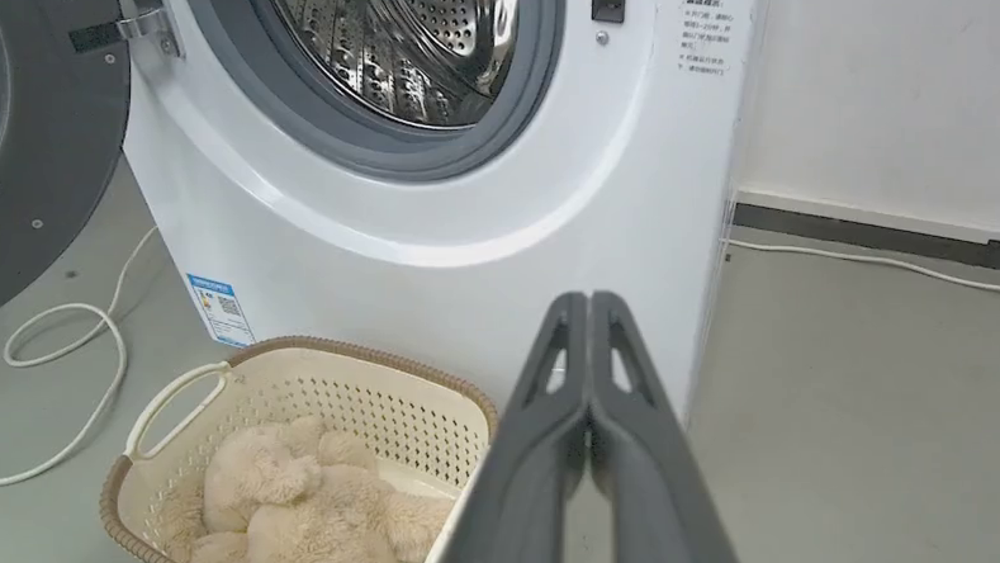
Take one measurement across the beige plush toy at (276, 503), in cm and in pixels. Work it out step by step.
Real size ≈ 19.6 cm
Edge pixels: (207, 471), (402, 562)
Apparent size = √((402 - 207)² + (562 - 471)²) = 215 px
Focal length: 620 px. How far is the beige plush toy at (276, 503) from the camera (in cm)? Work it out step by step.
Depth = focal length · real size / apparent size = 620 · 19.6 / 215 = 56.5 cm
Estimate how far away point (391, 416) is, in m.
0.643
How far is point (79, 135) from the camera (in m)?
0.518
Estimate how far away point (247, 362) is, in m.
0.614
